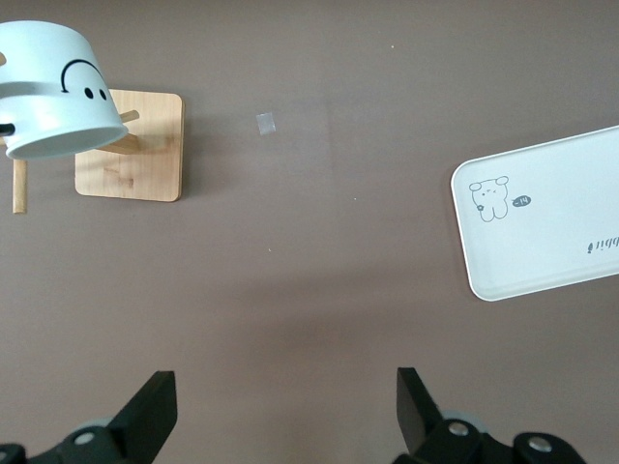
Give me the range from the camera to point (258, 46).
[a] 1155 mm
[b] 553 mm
[b] 553 mm
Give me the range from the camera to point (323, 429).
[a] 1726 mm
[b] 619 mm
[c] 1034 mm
[b] 619 mm
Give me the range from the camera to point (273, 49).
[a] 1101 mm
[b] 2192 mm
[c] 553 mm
[c] 553 mm
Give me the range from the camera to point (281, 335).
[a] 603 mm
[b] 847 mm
[a] 603 mm
